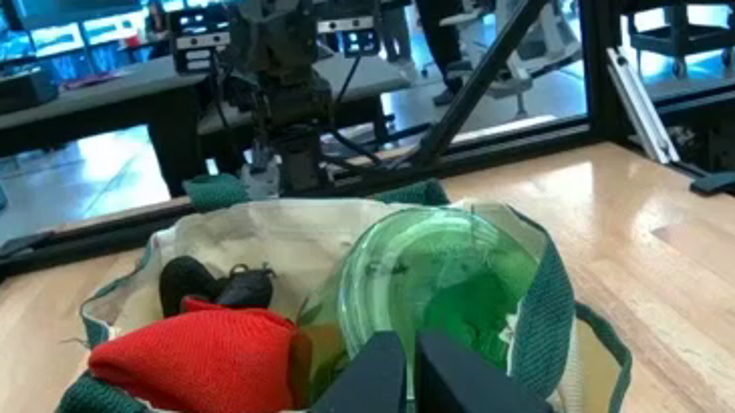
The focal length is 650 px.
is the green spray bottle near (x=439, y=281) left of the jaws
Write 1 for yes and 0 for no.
0
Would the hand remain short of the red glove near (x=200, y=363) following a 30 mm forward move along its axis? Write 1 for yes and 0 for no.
1
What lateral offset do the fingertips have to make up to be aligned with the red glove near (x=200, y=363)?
5.1 cm left.
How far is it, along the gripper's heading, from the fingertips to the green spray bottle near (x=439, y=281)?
7.0 cm.
